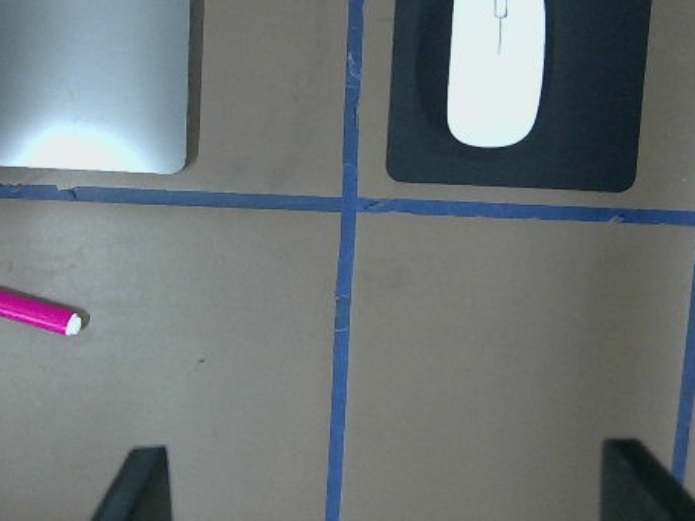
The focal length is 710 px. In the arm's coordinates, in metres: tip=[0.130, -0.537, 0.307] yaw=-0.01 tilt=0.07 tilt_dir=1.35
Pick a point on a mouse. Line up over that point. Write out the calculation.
Mouse: pixel (500, 5)
Spot straight below the gripper: (342, 268)
Offset right in the image ≈ 0.099 m
Offset up in the image ≈ 0.164 m
Image right, in the arm's axes = (cos(yaw), sin(yaw)) = (cos(-0.01), sin(-0.01)) = (1.000, -0.010)
Image up, in the arm's axes = (-sin(yaw), cos(yaw)) = (0.010, 1.000)
Move = offset right · image right + offset up · image up = 0.099 · (1.000, -0.010) + 0.164 · (0.010, 1.000) = (0.101, 0.163) m
New position = tip + move = (0.130, -0.537) + (0.101, 0.163) = (0.231, -0.374) m
Distance to move = √(0.101² + 0.163²) = 0.192 m
Already lined up (within 0.02 m)? 0.192 ≥ 0.02, so no
